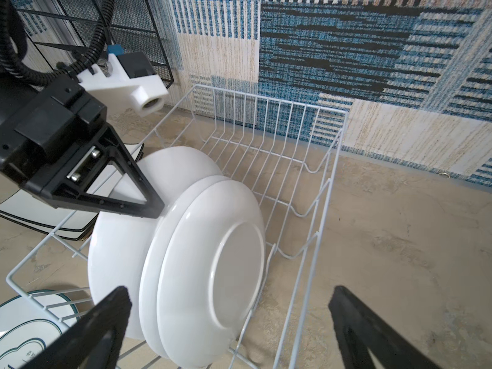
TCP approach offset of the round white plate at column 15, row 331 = 12.5 cm
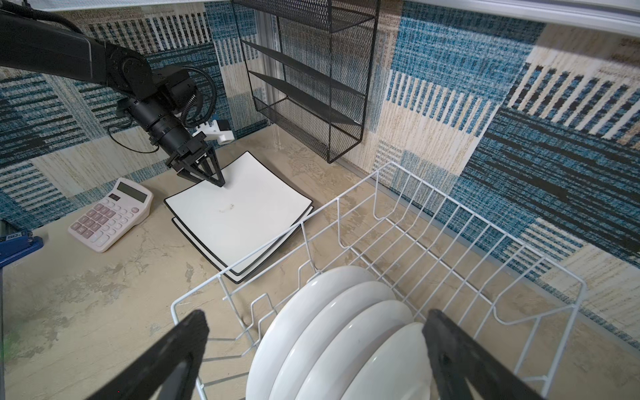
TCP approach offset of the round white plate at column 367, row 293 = 10.4 cm
